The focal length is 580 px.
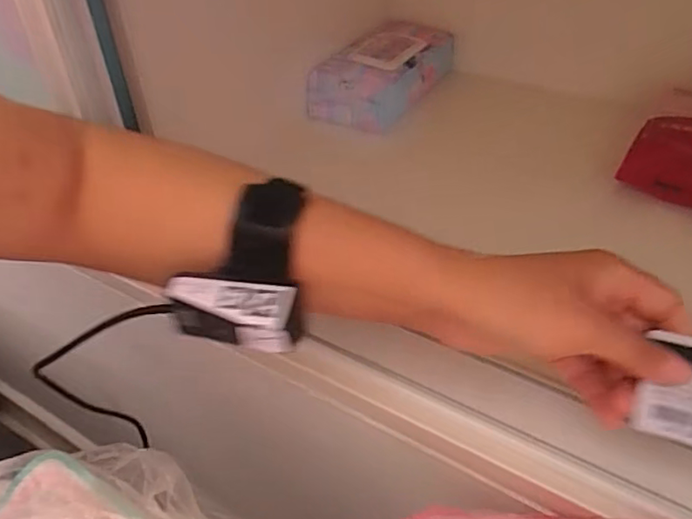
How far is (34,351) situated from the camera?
72.9 centimetres

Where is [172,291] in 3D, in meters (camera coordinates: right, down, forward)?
(-0.090, 0.016, 0.296)

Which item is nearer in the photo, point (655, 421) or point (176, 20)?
point (655, 421)

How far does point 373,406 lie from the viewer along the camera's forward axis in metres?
0.372

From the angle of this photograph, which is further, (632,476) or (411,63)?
(411,63)

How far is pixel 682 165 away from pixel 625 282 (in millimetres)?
288

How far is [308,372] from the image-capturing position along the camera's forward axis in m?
0.391

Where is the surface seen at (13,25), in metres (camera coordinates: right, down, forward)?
(-0.324, -0.228, 0.561)

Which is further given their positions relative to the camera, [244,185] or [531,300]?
[244,185]

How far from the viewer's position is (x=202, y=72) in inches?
36.48

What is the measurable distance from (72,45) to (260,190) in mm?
182

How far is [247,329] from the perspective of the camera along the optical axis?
0.921 feet

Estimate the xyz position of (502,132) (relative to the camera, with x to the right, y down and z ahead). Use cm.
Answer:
(18.9, -15.3, 69.4)

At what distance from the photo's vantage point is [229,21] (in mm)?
846

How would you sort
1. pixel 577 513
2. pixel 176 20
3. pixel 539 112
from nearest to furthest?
pixel 577 513, pixel 539 112, pixel 176 20

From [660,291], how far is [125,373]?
0.471m

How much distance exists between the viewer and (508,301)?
0.939 ft

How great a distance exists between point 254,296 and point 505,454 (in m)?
0.179

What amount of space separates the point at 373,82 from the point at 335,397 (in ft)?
1.232

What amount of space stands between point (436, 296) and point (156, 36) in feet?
2.355

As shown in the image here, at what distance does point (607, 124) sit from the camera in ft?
2.045

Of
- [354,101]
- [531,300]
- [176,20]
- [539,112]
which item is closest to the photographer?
[531,300]

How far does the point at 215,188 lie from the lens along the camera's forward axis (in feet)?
1.027
